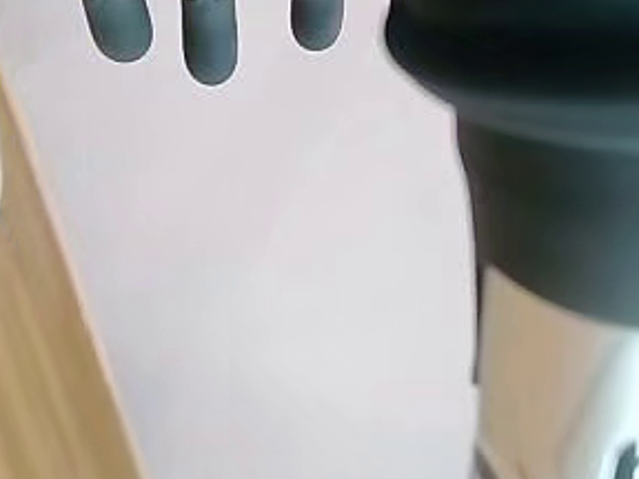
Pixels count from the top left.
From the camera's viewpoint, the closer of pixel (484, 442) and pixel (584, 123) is pixel (584, 123).
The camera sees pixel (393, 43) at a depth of 2.6in.
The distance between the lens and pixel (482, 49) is 2.2in.
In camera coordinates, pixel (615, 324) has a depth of 2.4in.
